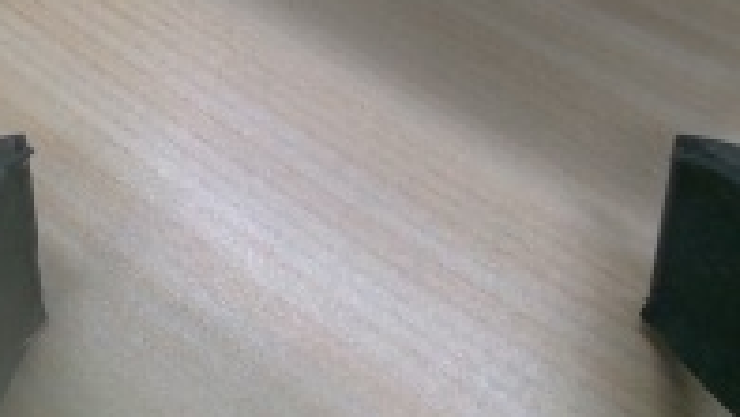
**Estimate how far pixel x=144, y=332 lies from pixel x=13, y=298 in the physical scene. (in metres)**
Around 0.023 metres.

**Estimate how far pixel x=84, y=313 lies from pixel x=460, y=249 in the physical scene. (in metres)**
Around 0.050 metres.

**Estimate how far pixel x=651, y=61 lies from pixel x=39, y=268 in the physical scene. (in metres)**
Around 0.093 metres.

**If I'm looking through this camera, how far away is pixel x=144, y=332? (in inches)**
Roughly 4.0 inches from the viewpoint.

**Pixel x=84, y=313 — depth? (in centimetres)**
I'd say 10.3 centimetres.

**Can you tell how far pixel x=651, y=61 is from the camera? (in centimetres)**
Somewhere near 12.6 centimetres.

